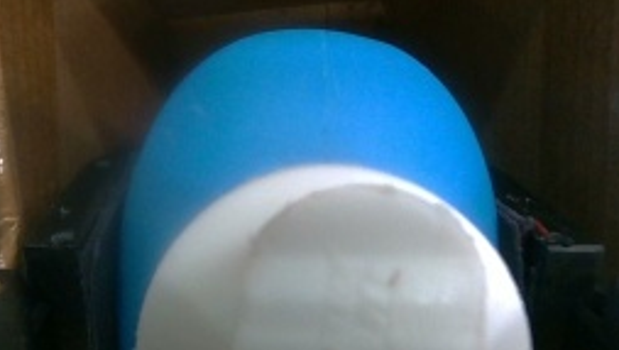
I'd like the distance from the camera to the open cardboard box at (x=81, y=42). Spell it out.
Nine centimetres
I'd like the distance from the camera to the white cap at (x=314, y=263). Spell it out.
Six centimetres
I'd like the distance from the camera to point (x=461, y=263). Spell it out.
Six centimetres
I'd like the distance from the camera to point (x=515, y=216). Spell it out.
Eight centimetres
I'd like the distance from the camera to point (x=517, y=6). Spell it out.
Eleven centimetres
